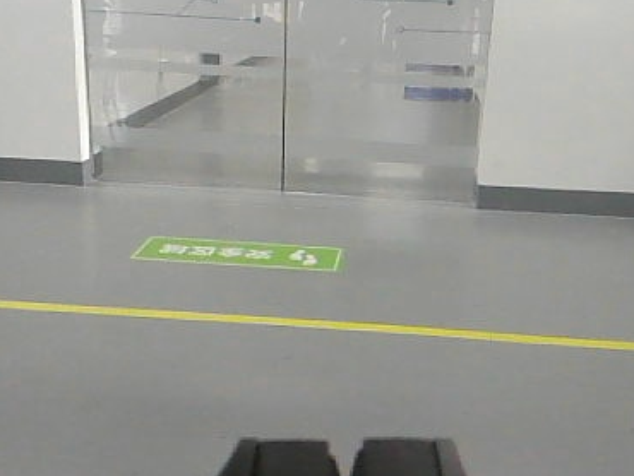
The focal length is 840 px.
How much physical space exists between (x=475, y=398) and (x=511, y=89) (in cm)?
193.3

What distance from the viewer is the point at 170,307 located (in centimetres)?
256.2

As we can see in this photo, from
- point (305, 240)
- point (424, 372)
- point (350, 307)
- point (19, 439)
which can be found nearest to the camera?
point (19, 439)

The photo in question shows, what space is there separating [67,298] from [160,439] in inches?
35.78

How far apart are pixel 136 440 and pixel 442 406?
718 mm

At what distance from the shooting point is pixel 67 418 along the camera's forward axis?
1.92 metres

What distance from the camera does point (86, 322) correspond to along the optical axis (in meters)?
2.44

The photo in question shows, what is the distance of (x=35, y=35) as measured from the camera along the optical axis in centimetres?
373.6

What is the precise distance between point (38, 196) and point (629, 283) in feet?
8.08

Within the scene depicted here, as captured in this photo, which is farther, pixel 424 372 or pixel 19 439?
pixel 424 372

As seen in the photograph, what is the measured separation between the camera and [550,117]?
3648mm

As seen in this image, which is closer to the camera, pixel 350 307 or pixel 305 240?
pixel 350 307

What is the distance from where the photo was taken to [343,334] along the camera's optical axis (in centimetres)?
241.3

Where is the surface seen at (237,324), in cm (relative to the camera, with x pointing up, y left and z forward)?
(-25.2, 23.1, 246.1)

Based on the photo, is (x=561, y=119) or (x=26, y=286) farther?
(x=561, y=119)

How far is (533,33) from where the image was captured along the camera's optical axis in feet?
11.71

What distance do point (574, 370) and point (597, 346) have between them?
192 millimetres

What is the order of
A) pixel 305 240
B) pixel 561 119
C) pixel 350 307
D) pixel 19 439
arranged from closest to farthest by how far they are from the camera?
pixel 19 439 < pixel 350 307 < pixel 305 240 < pixel 561 119

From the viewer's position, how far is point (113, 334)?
2369 millimetres

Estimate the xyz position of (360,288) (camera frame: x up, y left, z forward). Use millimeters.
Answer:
(-166, -144, 2771)

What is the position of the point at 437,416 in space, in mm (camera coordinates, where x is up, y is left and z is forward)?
(-420, -283, 1974)

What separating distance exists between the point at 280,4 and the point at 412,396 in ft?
7.09

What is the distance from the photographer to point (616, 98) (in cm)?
360.0
